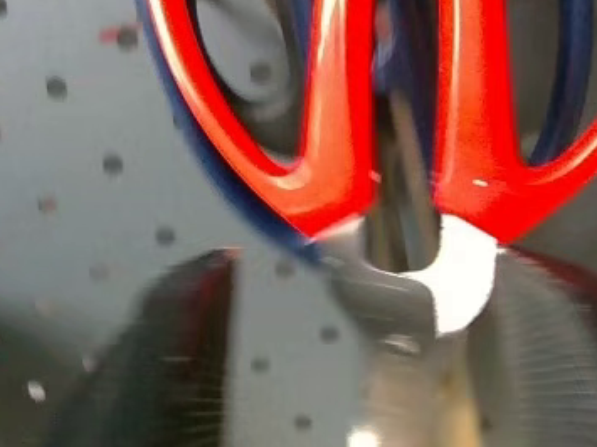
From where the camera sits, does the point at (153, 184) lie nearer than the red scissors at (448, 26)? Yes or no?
No
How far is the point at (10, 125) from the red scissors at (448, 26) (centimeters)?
12.7 cm
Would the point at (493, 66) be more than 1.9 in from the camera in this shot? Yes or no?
Yes
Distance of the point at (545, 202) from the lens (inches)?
3.9 in
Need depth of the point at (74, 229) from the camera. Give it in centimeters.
18.5 cm
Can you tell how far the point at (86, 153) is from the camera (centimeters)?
17.6 cm
